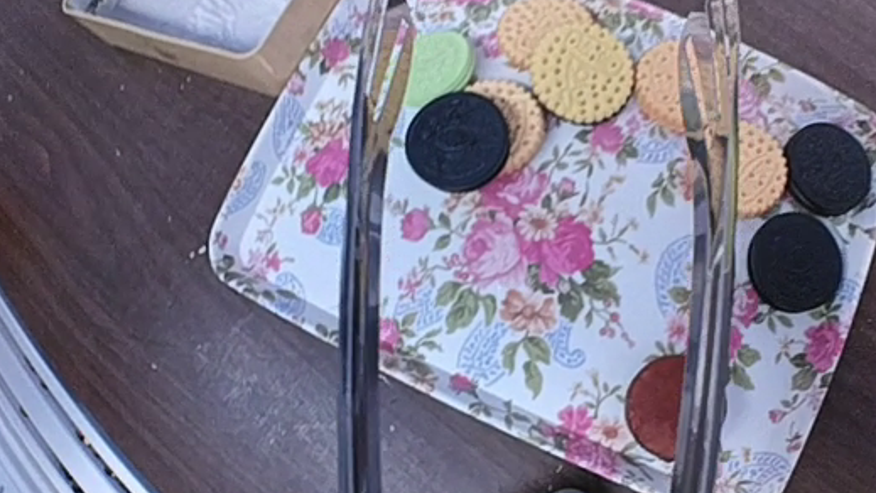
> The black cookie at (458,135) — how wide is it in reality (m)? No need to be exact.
0.05m
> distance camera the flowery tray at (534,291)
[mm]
255mm
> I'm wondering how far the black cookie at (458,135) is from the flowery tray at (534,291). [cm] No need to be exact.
8cm
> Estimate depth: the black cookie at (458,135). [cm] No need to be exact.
24cm
